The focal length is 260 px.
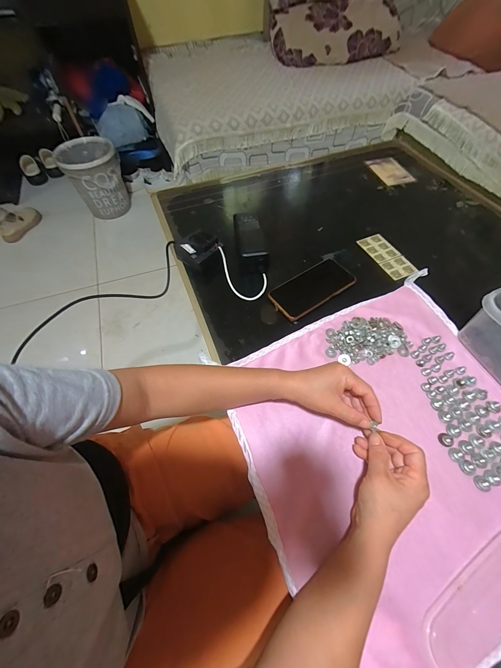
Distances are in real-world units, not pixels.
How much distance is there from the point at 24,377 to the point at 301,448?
31.4 centimetres

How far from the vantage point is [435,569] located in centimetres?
28.7

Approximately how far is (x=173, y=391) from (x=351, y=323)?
31.0cm

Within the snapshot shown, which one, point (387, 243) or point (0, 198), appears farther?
point (0, 198)

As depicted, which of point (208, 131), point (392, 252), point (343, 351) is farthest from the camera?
point (208, 131)

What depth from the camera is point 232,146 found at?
106.0cm

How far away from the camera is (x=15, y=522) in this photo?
19.7cm

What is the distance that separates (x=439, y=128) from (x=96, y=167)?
1386 millimetres

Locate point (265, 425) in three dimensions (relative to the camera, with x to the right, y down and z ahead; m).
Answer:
(0.021, 0.129, 0.370)

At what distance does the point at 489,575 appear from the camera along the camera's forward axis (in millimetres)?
282

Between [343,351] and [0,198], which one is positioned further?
[0,198]

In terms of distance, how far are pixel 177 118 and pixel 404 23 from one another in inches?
60.54

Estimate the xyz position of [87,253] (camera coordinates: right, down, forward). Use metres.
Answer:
(-0.699, -0.346, 1.127)

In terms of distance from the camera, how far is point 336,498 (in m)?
0.320

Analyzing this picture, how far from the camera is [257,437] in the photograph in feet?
1.189

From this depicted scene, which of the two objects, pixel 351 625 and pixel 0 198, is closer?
pixel 351 625

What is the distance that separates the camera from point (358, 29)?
128.4 centimetres

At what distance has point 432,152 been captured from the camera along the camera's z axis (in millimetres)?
1143

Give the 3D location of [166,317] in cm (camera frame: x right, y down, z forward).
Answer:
(-31.7, -6.2, 99.0)

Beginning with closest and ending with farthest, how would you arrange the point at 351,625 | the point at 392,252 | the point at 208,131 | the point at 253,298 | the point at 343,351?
the point at 351,625 < the point at 343,351 < the point at 253,298 < the point at 392,252 < the point at 208,131

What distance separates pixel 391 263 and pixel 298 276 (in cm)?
20.2

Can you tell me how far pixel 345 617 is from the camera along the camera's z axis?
0.765ft

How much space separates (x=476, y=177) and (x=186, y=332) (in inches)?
49.44
